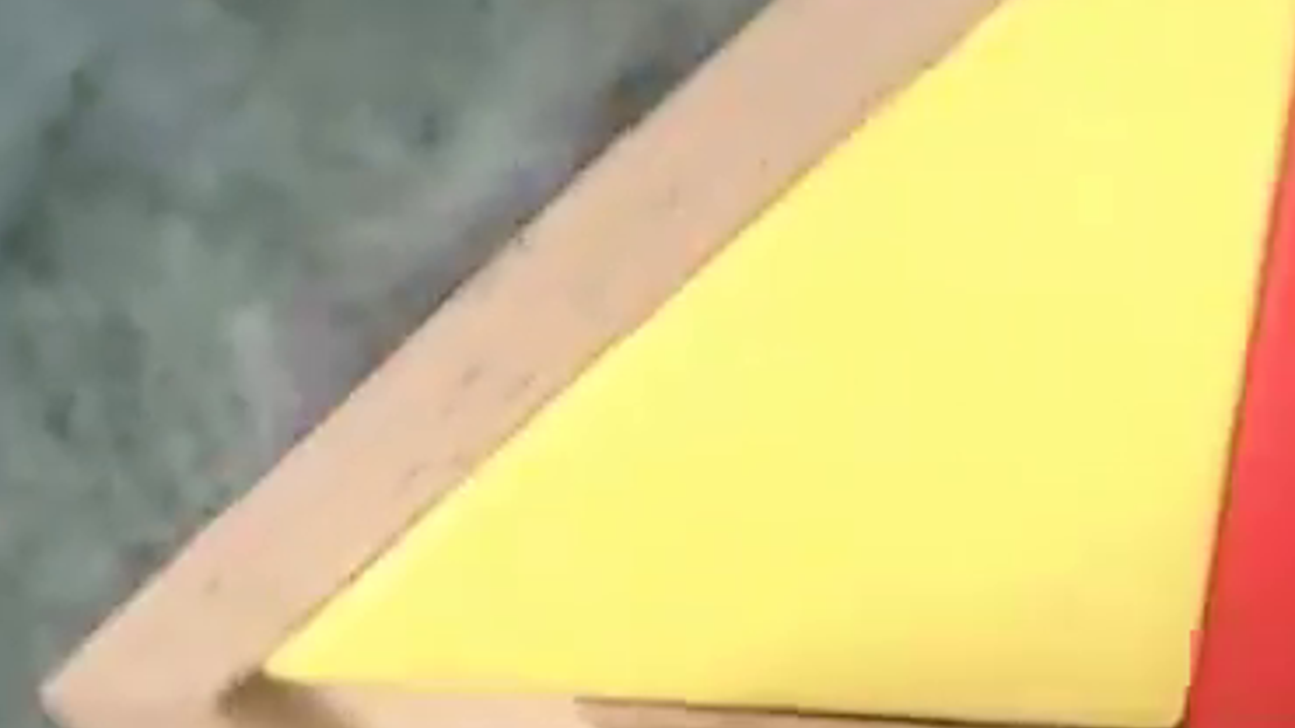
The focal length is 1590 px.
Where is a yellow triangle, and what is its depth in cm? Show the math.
Pixel: (904, 467)
Opposite edges: (793, 186), (1192, 631)
Size in the image = √((1192 - 793)² + (631 - 186)²) = 598 px
True size ≈ 4.6 cm
Distance from the camera = focal length × true size / size in the image = 1590 × 4.6 / 598 = 12.2 cm
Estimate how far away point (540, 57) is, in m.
0.115
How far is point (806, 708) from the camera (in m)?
0.126
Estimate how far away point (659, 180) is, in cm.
11.0
